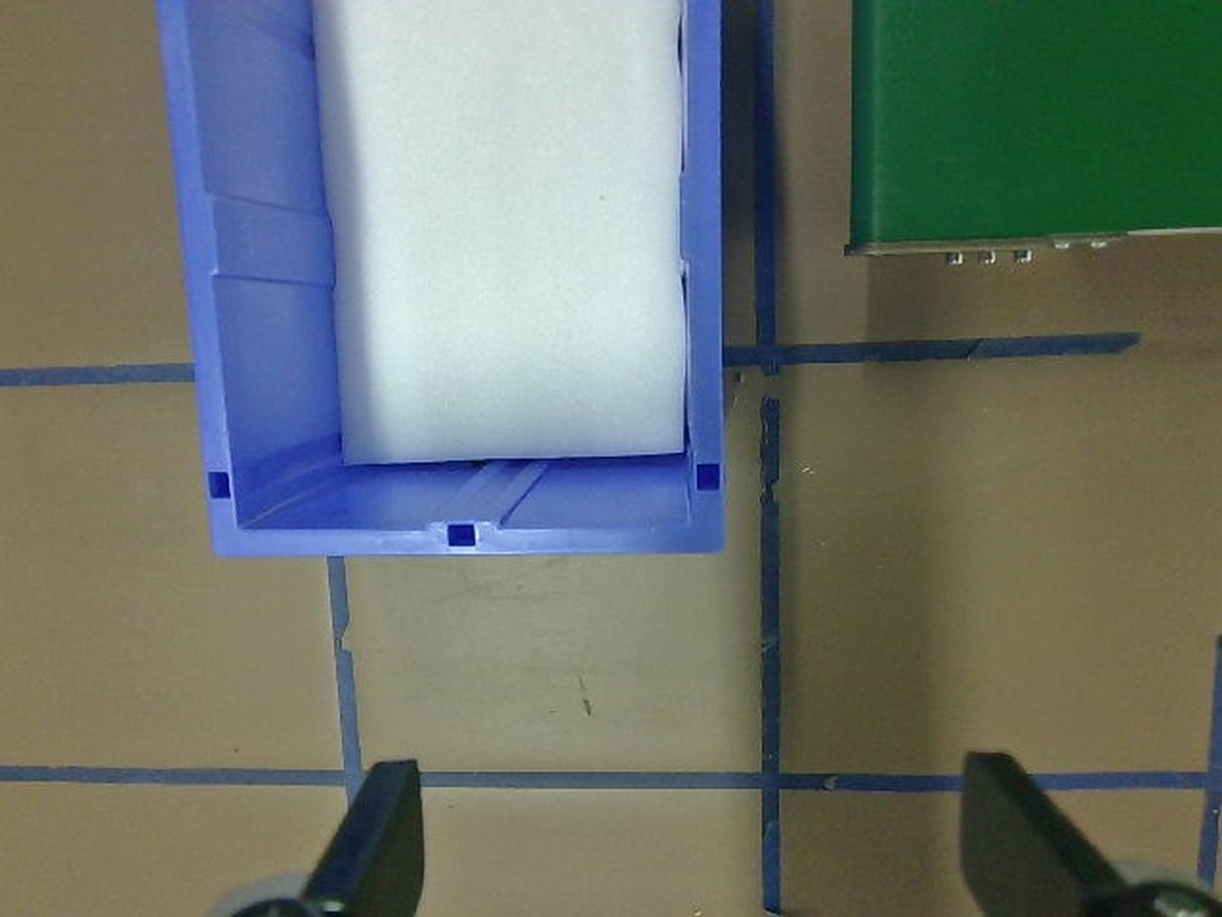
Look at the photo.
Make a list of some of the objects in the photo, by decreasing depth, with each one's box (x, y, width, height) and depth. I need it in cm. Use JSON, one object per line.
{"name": "white foam block", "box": [315, 0, 370, 462], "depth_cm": 41.9}
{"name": "green box", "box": [848, 0, 374, 254], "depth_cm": 36.5}
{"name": "blue plastic bin", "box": [158, 0, 566, 556], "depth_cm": 36.2}

